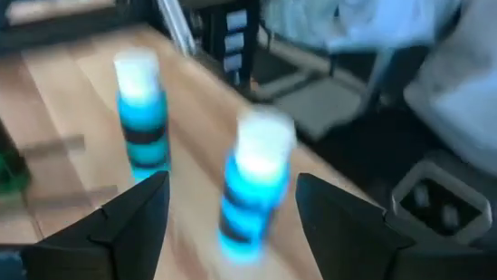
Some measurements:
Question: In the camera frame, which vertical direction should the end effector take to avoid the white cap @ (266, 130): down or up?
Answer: Down

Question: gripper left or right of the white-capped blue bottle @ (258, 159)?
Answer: Left

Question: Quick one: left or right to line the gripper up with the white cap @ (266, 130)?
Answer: Right

